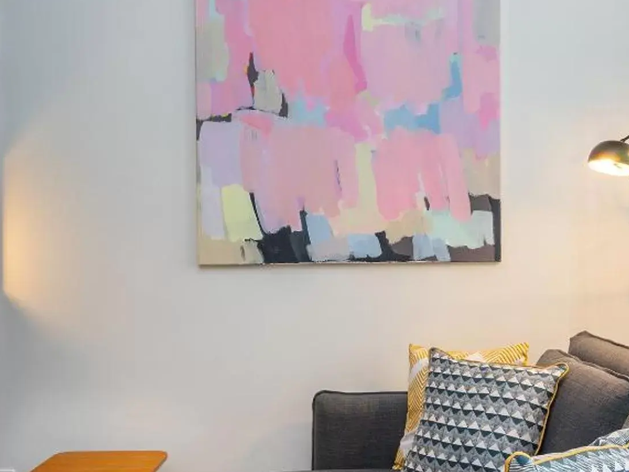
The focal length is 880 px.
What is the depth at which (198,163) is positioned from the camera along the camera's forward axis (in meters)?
3.14

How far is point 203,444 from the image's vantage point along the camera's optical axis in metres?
3.18

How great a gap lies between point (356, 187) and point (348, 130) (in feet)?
0.68

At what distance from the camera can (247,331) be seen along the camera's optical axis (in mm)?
3182

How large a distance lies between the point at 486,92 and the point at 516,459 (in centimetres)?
211

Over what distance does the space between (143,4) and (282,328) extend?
4.21 feet

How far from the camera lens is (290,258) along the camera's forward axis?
10.4ft

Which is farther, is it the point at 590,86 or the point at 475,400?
the point at 590,86

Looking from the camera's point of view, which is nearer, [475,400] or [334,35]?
[475,400]

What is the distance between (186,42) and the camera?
10.4ft

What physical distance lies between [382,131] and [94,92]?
41.6 inches

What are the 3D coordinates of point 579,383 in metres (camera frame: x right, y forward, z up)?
(0.68, 2.30, -0.38)

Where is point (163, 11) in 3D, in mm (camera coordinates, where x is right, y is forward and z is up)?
(-552, 3169, 815)

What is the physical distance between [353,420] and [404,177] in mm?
893

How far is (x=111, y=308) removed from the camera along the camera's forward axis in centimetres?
316

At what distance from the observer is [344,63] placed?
317cm

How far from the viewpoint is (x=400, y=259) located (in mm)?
3186

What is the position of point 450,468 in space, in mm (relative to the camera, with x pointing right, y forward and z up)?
(369, 2433, -637)

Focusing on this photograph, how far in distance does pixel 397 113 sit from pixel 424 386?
103cm

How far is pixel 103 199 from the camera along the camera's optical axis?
3.16 meters
